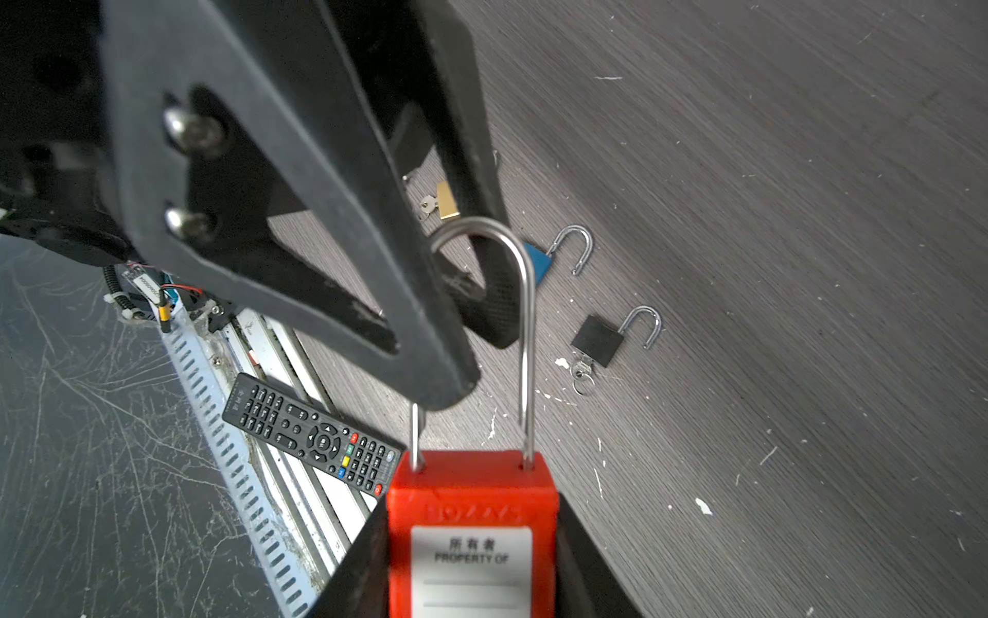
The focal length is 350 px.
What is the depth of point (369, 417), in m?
0.320
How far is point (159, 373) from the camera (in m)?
0.378
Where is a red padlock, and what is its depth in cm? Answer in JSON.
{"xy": [475, 505], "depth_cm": 7.6}
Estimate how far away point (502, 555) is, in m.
0.076
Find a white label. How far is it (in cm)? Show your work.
Location: (471, 565)
Edges: (411, 572), (531, 572)
Size in pixels = 531 - 411 = 120 px
Actual size ≈ 2.6 cm
Depth = focal length × actual size / size in pixels = 350 × 2.6 / 120 = 7.6 cm
